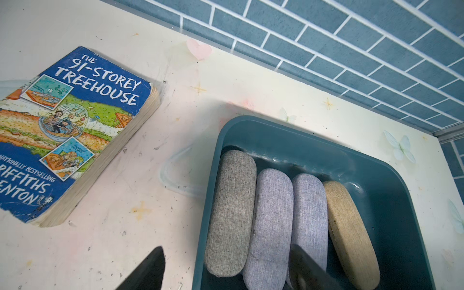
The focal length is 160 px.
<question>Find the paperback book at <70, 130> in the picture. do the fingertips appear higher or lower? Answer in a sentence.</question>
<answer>In the picture, the fingertips appear lower than the paperback book at <70, 130>.</answer>
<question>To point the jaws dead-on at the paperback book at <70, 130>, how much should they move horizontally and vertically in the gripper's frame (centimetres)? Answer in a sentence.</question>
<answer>In gripper coordinates, pointing the fingers straight at the paperback book at <70, 130> calls for a shift of 19.0 cm to the left and 2.3 cm up.</answer>
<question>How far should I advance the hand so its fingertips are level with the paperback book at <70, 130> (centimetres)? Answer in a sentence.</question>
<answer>The fingertips would draw level with the paperback book at <70, 130> after a forward move of 12.5 cm.</answer>
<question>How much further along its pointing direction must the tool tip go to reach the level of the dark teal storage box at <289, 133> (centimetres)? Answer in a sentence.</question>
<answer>Along where the gripper points, the separation between its tips and the dark teal storage box at <289, 133> is 17.1 cm.</answer>
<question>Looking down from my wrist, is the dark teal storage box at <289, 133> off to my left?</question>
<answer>No</answer>
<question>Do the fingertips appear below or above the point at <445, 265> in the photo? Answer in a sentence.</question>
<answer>In the photo, the fingertips are above the point at <445, 265>.</answer>
